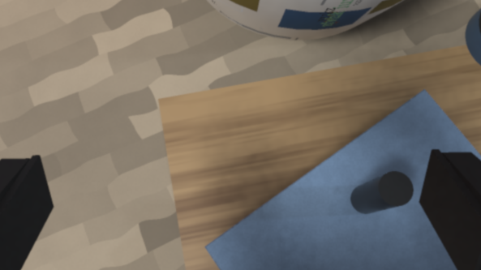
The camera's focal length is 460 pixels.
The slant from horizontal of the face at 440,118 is 0°.
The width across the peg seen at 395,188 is 1.3cm.
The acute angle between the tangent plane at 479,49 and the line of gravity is 0°.
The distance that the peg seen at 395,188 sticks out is 3.8cm.
